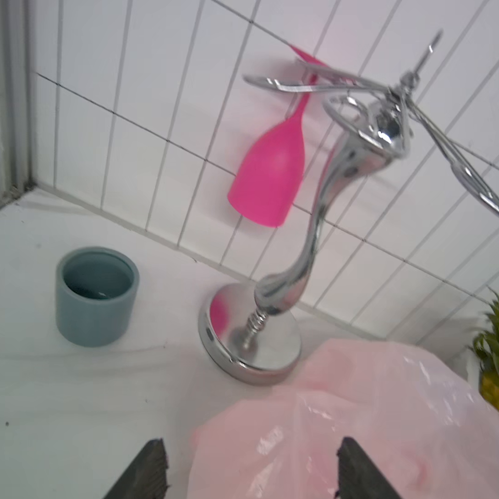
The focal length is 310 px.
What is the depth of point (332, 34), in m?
0.346
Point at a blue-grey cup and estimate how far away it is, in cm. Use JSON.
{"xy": [98, 276], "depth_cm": 33.8}
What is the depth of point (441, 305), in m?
0.526
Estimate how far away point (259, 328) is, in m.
0.407
